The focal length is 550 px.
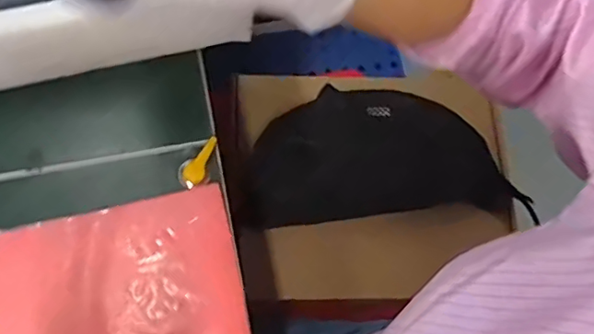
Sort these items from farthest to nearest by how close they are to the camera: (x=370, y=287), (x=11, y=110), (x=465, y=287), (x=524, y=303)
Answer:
(x=370, y=287) → (x=11, y=110) → (x=465, y=287) → (x=524, y=303)

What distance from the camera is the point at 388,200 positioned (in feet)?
2.121

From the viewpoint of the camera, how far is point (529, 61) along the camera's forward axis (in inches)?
13.12

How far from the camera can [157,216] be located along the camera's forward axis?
40.3 cm

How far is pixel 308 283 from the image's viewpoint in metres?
0.603

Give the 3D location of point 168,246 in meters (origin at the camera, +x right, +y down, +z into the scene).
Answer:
(-0.094, 0.058, 0.399)

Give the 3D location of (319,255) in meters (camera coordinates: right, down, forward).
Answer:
(0.022, 0.095, 0.610)

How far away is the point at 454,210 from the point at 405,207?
0.054 meters

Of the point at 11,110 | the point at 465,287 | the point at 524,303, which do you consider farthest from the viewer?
the point at 11,110

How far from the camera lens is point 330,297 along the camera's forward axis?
0.601 meters

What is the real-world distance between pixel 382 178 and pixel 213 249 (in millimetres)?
294

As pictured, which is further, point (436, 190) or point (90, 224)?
point (436, 190)

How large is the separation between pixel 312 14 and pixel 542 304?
0.182 metres

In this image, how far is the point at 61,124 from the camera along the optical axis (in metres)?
0.468

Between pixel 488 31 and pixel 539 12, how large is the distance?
0.097 feet

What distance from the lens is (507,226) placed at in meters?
0.647

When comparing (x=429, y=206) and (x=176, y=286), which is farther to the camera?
(x=429, y=206)

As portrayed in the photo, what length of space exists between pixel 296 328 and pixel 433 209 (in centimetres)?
20.4

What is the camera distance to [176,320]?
1.275ft

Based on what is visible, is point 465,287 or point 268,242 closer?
point 465,287

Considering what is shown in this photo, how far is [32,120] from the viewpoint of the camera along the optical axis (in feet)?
1.499

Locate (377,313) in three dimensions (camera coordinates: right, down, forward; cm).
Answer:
(8.2, 15.2, 60.3)

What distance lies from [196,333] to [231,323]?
0.025 meters
